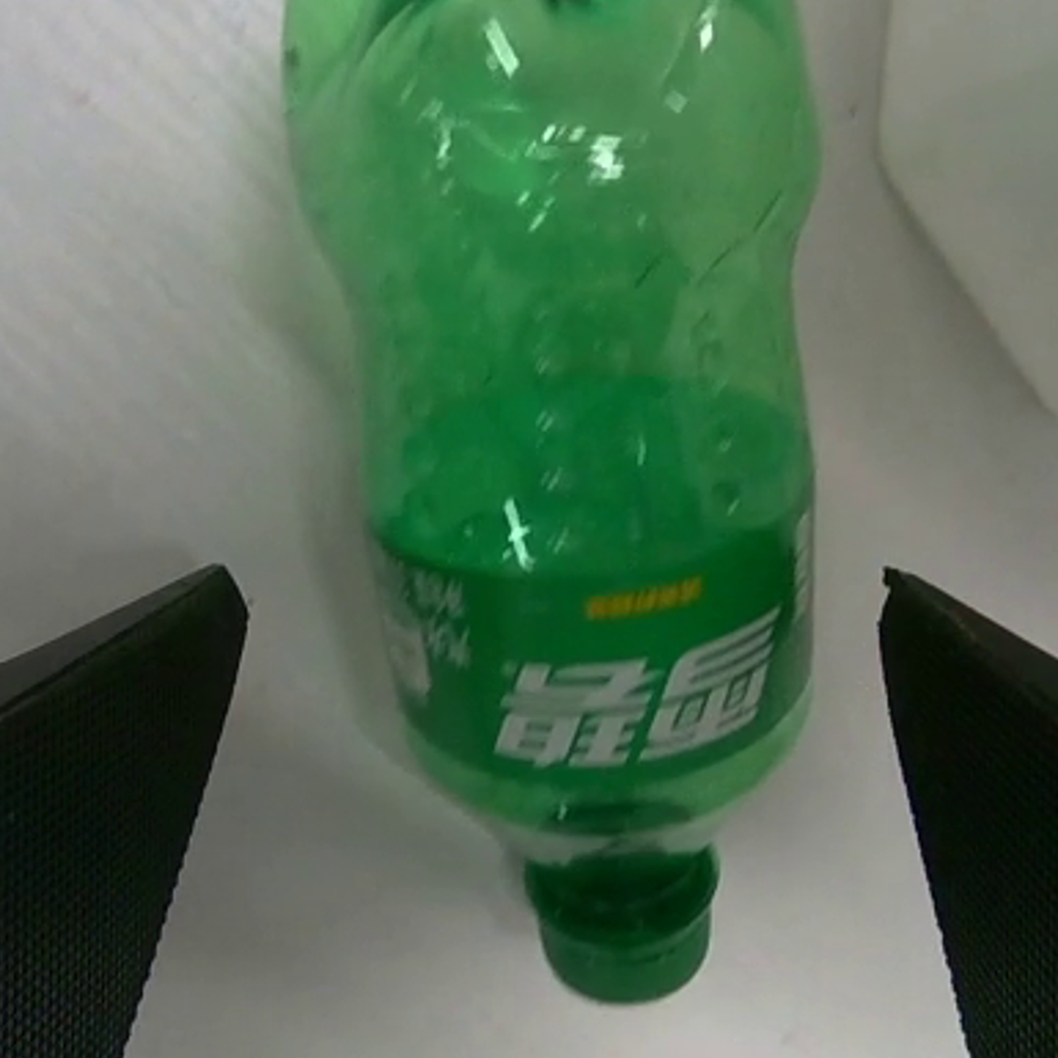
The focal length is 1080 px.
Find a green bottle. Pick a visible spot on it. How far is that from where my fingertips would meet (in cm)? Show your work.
Where the fingertips would meet: at (556, 601), depth ≈ 14.9 cm
Green bottle: at (556, 155), depth ≈ 11.0 cm
Forward = object depth - fingertip depth = 11.0 - 14.9 = -3.9 cm
Right of the fingertips ≈ 0.2 cm
Down from the fingertips ≈ -5.0 cm
Distance = √(forward² + right² + down²) = √((-3.9)² + 0.2² + (-5.0)²) = 6.3 cm
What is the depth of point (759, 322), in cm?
12.3
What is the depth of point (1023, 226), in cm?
15.2
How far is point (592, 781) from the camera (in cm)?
13.1
